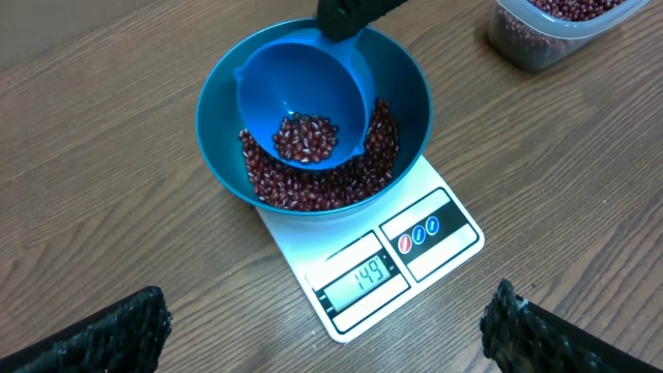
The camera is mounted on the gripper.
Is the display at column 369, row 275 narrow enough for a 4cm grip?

Yes.

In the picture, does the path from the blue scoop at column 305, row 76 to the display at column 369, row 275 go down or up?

down

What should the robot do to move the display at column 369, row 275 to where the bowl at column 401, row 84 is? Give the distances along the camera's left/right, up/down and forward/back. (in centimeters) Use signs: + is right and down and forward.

[+2.6, -15.4, -0.1]

